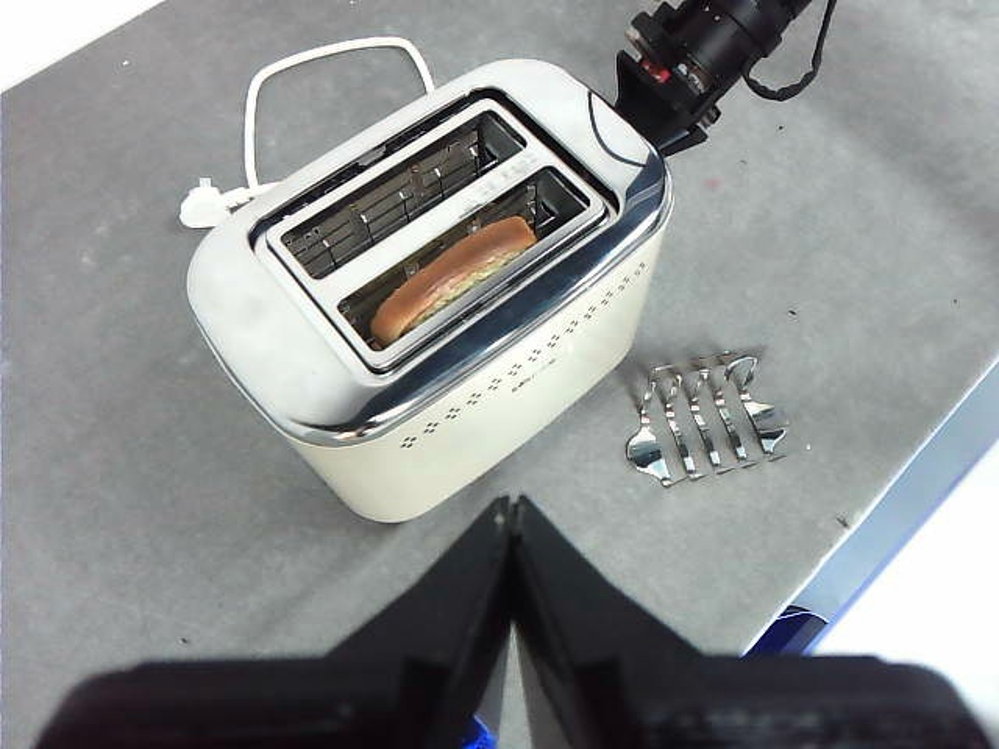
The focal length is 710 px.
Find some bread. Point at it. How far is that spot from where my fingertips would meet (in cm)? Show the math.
Where the fingertips would meet: at (511, 518), depth ≈ 13.3 cm
Bread: at (476, 256), depth ≈ 34.8 cm
Ahead = object depth − fingertip depth = 34.8 − 13.3 = 21.5 cm
Right of the fingertips ≈ -1.7 cm
Down from the fingertips ≈ -8.5 cm
Straight-line distance = √(ahead² + right² + down²) = √(21.5² + (-1.7)² + (-8.5)²) = 23.2 cm
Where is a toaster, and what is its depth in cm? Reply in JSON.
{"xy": [403, 420], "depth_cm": 33.0}
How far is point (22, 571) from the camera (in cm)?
47.7
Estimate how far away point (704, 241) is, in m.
0.58
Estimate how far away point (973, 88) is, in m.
0.64
